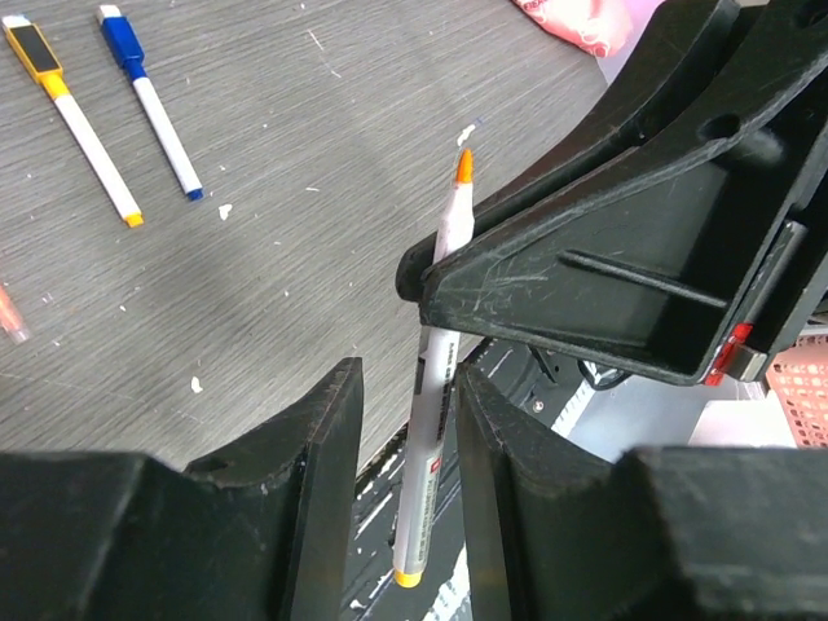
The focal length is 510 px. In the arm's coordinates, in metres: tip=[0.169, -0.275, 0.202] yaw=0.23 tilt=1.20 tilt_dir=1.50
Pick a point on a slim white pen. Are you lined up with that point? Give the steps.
Slim white pen: at (437, 343)
Spot straight below the gripper: (213, 394)
Offset right in the image ~ -0.008 m (as if seen from straight overhead; perspective puts the point's pixel right of the landing spot)
Offset up in the image ~ 0.005 m
Image right, in the arm's axes = (cos(yaw), sin(yaw)) = (cos(0.23), sin(0.23)) = (0.974, 0.228)
Image up, in the arm's axes = (-sin(yaw), cos(yaw)) = (-0.228, 0.974)
Move = offset right * image right + offset up * image up = -0.008 * (0.974, 0.228) + 0.005 * (-0.228, 0.974) = (-0.009, 0.003) m
Target = tip + move = (0.169, -0.275) + (-0.009, 0.003) = (0.160, -0.272) m
Length of the move = sqrt((-0.009)**2 + 0.003**2) = 0.009 m
Lined up (within 0.02 m)? 0.009 < 0.02, so yes
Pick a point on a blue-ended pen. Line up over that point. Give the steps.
Blue-ended pen: at (117, 29)
Spot straight below the gripper: (213, 394)
Offset right in the image ~ -0.076 m
Offset up in the image ~ 0.193 m
Image right, in the arm's axes = (cos(yaw), sin(yaw)) = (cos(0.23), sin(0.23)) = (0.974, 0.228)
Image up, in the arm's axes = (-sin(yaw), cos(yaw)) = (-0.228, 0.974)
Move = offset right * image right + offset up * image up = -0.076 * (0.974, 0.228) + 0.193 * (-0.228, 0.974) = (-0.118, 0.171) m
Target = tip + move = (0.169, -0.275) + (-0.118, 0.171) = (0.051, -0.104) m
Length of the move = sqrt((-0.118)**2 + 0.171**2) = 0.208 m
Already lined up (within 0.02 m)? 0.208 >= 0.02, so no
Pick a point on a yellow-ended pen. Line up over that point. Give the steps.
Yellow-ended pen: at (23, 35)
Spot straight below the gripper: (213, 394)
Offset right in the image ~ -0.113 m
Offset up in the image ~ 0.170 m
Image right, in the arm's axes = (cos(yaw), sin(yaw)) = (cos(0.23), sin(0.23)) = (0.974, 0.228)
Image up, in the arm's axes = (-sin(yaw), cos(yaw)) = (-0.228, 0.974)
Move = offset right * image right + offset up * image up = -0.113 * (0.974, 0.228) + 0.170 * (-0.228, 0.974) = (-0.149, 0.140) m
Target = tip + move = (0.169, -0.275) + (-0.149, 0.140) = (0.020, -0.135) m
Length of the move = sqrt((-0.149)**2 + 0.140**2) = 0.204 m
Already lined up (within 0.02 m)? 0.204 >= 0.02, so no
